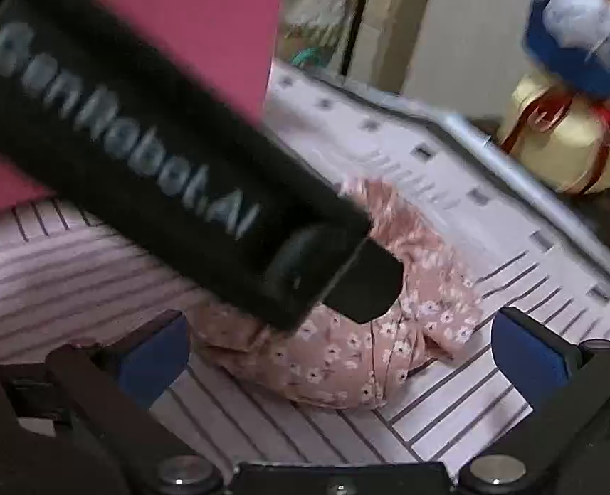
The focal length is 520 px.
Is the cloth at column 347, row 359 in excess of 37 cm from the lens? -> No
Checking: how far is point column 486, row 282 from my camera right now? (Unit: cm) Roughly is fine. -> 27 cm
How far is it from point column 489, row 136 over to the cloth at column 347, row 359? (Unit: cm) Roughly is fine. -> 69 cm
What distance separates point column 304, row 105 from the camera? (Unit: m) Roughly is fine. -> 0.41 m
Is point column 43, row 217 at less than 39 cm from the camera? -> Yes
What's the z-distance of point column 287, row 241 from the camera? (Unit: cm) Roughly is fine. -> 8 cm
